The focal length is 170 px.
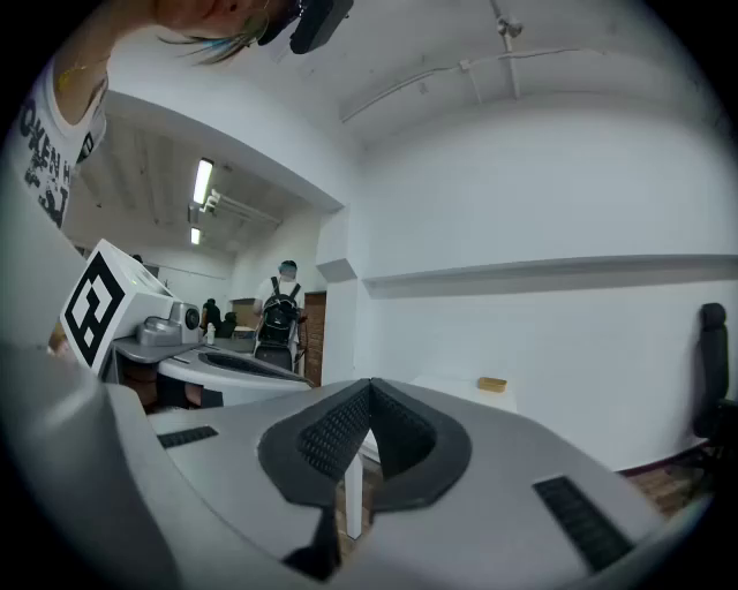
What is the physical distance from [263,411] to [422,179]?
1.703 m

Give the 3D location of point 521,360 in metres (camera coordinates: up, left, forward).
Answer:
(-0.416, -0.929, 0.836)

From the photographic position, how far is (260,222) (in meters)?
3.332

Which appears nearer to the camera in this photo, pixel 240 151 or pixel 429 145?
pixel 240 151

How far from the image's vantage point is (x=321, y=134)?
1.354m

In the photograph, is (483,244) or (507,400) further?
(483,244)

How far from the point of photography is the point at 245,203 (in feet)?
10.053

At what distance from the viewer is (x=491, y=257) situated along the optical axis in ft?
3.035

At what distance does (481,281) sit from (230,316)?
349.0cm

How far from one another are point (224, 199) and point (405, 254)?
343.3 cm

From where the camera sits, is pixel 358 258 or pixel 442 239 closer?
pixel 442 239

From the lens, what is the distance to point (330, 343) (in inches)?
62.31

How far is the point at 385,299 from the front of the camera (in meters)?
1.533

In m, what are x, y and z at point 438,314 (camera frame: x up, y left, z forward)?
(-0.156, -0.497, 1.226)

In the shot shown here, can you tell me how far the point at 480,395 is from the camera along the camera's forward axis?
0.776 meters

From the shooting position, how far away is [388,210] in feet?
4.865

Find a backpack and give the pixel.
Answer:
(280, 311)

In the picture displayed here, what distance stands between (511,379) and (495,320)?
1.289ft
